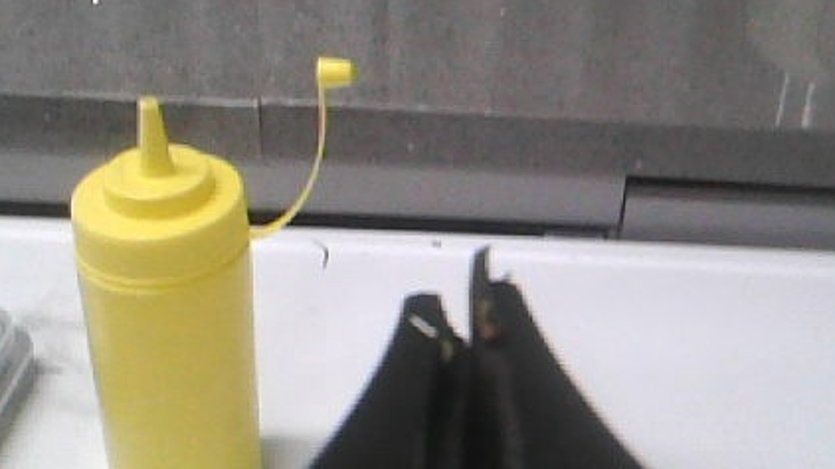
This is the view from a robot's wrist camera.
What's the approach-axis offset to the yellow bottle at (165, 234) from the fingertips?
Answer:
About 198 millimetres
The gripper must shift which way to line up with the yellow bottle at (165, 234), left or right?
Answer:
Left
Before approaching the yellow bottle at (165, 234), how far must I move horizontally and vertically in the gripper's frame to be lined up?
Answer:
101 millimetres left, 90 millimetres down
